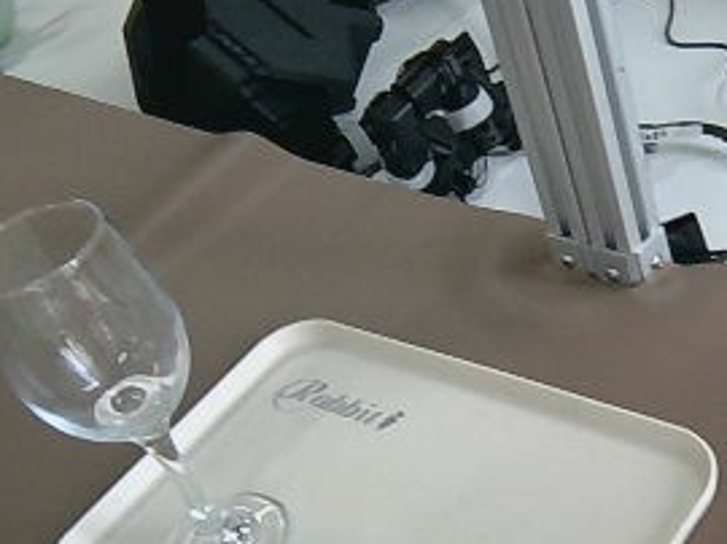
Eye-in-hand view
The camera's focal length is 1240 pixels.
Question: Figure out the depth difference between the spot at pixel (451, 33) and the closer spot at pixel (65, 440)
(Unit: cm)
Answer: 48.8

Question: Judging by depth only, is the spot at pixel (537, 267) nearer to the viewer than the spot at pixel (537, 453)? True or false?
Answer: false

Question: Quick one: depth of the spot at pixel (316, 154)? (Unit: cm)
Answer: 108.1

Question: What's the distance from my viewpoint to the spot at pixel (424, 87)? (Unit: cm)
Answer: 95.3

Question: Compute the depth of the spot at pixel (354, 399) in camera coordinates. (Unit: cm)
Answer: 70.7

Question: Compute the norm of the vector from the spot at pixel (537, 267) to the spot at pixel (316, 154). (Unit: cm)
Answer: 37.5

